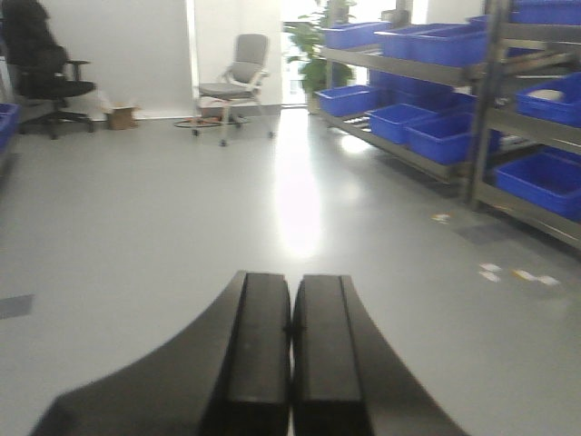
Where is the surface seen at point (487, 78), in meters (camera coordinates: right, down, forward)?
(1.042, -0.600, 2.280)

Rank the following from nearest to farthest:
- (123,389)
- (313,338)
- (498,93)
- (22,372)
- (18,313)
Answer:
(123,389)
(313,338)
(22,372)
(18,313)
(498,93)

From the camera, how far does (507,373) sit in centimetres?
139.3

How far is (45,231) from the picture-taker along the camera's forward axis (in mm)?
2224

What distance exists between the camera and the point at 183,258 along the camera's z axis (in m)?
2.009

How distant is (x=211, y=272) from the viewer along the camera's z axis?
190.9 centimetres

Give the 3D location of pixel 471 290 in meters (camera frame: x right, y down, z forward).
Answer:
(0.763, 0.372, 1.810)

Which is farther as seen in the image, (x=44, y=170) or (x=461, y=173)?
(x=44, y=170)

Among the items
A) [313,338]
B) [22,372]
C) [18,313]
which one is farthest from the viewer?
[18,313]

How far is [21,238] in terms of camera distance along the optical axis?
2.144 m

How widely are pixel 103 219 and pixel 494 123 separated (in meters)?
2.070

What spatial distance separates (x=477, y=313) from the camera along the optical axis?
1669mm

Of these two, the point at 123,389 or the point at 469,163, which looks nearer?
the point at 123,389

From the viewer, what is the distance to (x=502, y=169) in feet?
7.561

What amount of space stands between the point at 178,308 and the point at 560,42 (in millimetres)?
1897

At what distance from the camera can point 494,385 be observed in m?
1.350

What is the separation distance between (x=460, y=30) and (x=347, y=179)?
1.124 meters

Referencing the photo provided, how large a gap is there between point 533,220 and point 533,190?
0.467 ft

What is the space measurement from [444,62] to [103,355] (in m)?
2.175

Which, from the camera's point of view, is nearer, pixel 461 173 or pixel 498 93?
pixel 498 93

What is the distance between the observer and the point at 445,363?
4.703 feet

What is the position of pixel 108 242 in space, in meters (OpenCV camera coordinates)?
(-0.821, 0.212, 2.136)

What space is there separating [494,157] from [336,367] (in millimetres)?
2638
